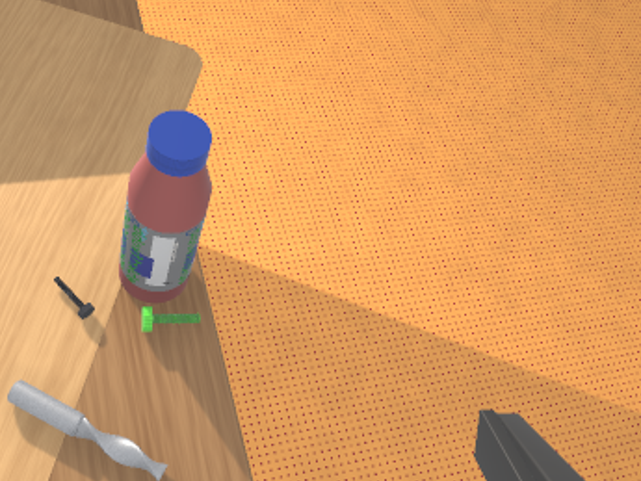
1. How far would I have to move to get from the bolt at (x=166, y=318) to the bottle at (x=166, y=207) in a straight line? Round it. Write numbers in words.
Nine centimetres.
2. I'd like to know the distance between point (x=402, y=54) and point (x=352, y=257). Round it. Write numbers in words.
Fifty-eight centimetres.
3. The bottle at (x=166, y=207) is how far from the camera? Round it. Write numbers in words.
Thirty-eight centimetres.
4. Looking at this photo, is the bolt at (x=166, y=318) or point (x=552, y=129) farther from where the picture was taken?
Point (x=552, y=129).
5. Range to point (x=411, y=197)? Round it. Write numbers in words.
One hundred sixty-one centimetres.
